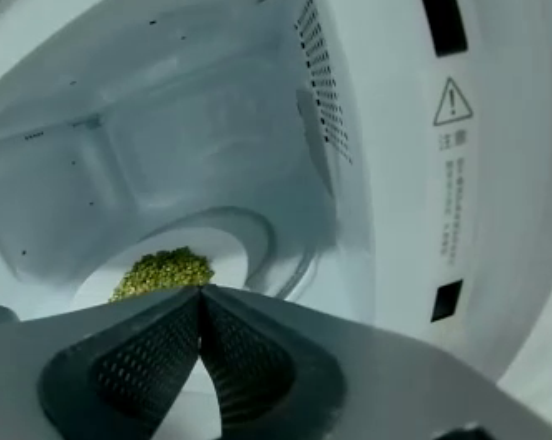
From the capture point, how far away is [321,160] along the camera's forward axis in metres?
0.180

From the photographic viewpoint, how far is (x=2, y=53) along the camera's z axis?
0.143 feet

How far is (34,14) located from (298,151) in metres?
0.306

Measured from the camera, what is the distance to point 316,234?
8.80 inches

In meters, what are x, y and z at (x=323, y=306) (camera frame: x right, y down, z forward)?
(0.030, 0.053, 0.162)

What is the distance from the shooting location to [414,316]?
4.12 inches

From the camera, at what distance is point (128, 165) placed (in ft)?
1.082

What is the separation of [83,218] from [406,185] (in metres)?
0.352

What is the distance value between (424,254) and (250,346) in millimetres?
66

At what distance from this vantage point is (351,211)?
11.6 cm

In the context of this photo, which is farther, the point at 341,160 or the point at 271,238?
the point at 271,238

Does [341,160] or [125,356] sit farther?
[341,160]

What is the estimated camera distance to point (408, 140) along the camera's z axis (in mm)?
68

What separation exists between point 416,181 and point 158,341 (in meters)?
0.098

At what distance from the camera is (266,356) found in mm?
80

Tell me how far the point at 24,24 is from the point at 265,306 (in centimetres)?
14.0

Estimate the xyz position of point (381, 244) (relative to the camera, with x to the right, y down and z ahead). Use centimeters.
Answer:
(3.5, 0.9, 8.7)

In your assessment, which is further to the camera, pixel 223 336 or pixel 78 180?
pixel 78 180

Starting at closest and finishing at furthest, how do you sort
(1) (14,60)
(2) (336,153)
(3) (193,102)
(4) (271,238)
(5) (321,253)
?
(1) (14,60)
(2) (336,153)
(5) (321,253)
(4) (271,238)
(3) (193,102)

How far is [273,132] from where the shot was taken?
0.312m

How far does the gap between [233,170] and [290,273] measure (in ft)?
0.637

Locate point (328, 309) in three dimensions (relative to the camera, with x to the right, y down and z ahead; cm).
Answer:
(3.3, 5.4, 15.9)

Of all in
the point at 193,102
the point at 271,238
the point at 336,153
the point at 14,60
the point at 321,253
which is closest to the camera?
the point at 14,60
